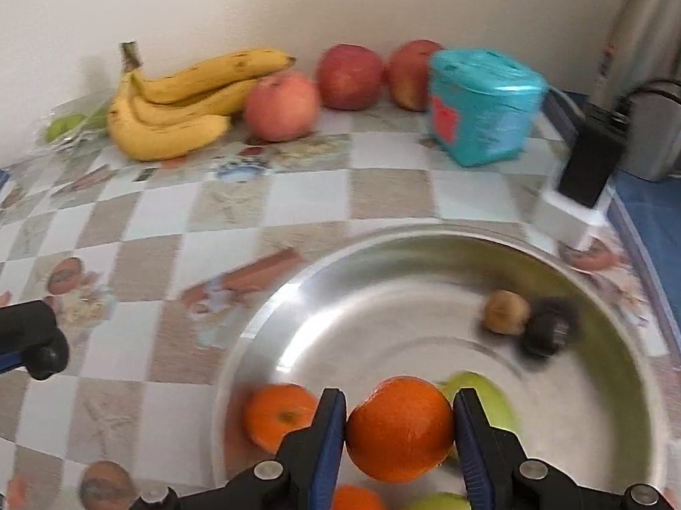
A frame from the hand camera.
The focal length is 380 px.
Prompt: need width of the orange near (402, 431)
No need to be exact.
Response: 3cm.

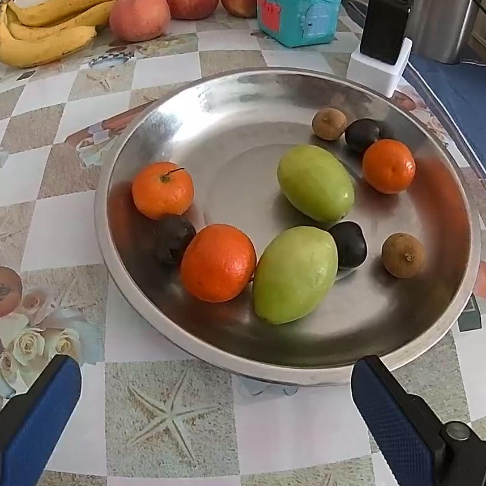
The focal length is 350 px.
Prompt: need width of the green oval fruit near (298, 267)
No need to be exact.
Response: 4cm.

